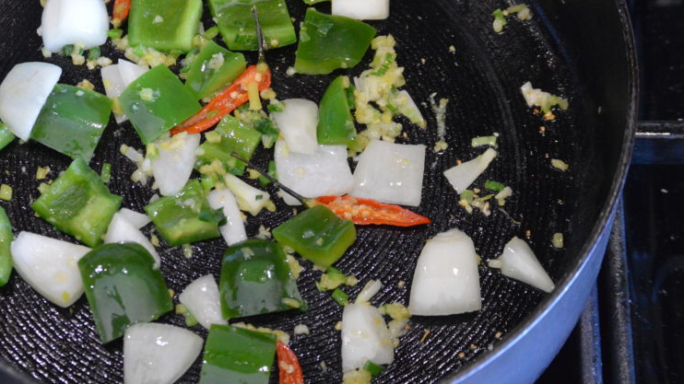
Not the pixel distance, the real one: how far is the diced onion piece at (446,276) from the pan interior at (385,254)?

roughly 2.2 cm

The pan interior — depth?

Estimated at 48.2 cm.

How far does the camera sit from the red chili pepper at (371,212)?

Estimated at 48.4 cm.

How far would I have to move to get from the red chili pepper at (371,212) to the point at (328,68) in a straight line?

Estimated: 5.5 cm.

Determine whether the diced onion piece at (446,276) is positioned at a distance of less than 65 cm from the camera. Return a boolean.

True

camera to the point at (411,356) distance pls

Approximately 46.7 cm.

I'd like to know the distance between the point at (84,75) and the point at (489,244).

Roughly 15.0 cm.

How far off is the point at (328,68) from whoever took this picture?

I'd say 50.6 cm.

